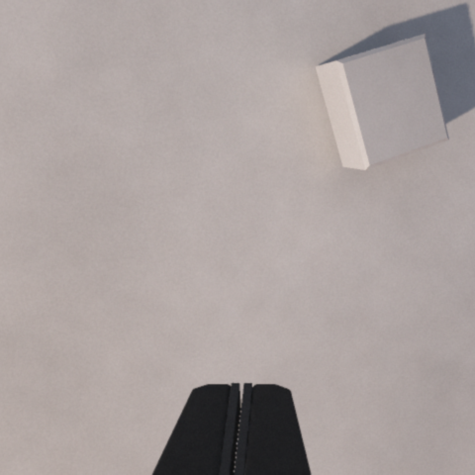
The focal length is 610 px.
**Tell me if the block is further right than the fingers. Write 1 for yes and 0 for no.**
1

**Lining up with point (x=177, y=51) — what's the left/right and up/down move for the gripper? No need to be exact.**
Adjust 28 millimeters left and 33 millimeters up.

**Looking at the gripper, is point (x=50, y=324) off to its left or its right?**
Left, I think.

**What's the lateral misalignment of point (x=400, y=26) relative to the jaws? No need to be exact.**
I'd say 46 millimeters right.

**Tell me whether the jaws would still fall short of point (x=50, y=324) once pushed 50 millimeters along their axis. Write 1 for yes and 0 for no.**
1

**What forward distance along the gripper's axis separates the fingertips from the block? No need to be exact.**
Looks like 109 millimeters.

